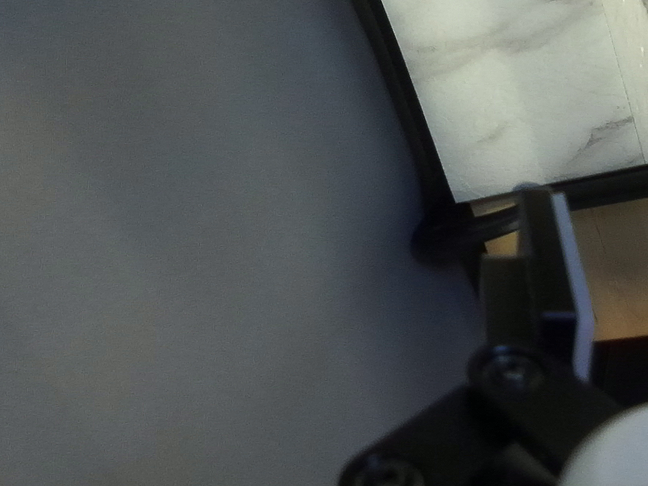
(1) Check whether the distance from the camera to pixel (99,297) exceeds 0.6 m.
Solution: No
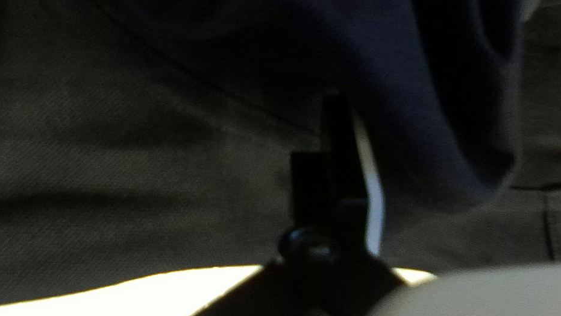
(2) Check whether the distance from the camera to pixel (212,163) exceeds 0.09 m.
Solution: Yes
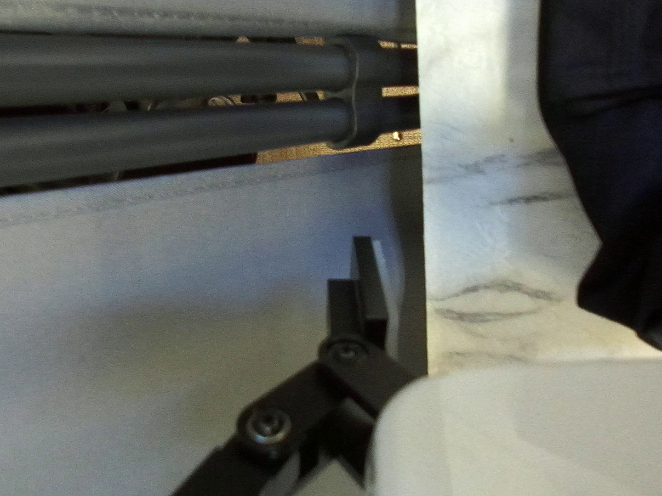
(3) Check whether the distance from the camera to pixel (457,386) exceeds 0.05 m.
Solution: Yes
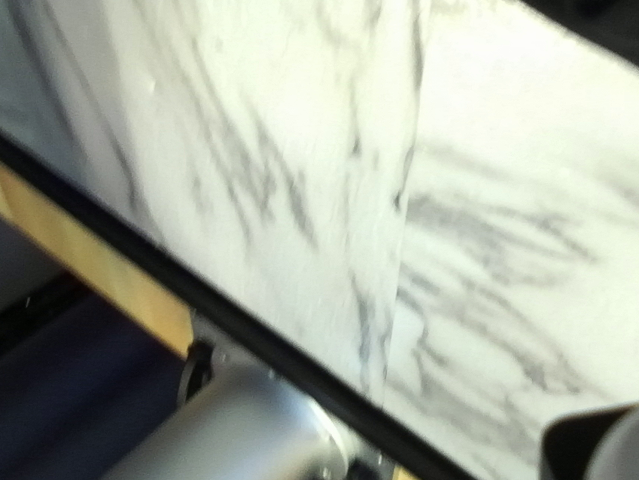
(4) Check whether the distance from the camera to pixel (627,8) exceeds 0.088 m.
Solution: Yes
